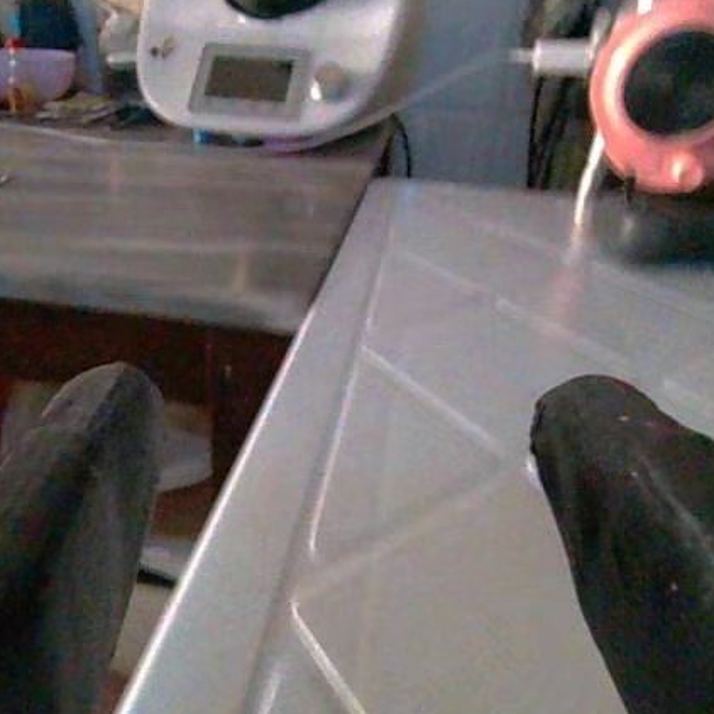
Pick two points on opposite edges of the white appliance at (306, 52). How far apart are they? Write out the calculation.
Real span ~ 27.0 cm
Edges: (139, 52), (406, 52)
Span in the image = 406 - 139 = 267 px
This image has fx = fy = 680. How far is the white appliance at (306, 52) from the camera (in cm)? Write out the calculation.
Depth = focal length * real span / span in the image = 680 * 27.0 / 267 = 68.8 cm
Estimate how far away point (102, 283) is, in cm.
35.9
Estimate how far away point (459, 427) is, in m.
0.257
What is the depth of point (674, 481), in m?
0.070
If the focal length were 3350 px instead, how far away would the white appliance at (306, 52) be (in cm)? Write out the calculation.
Depth = focal length * real span / span in the image = 3350 * 27.0 / 267 = 338.8 cm
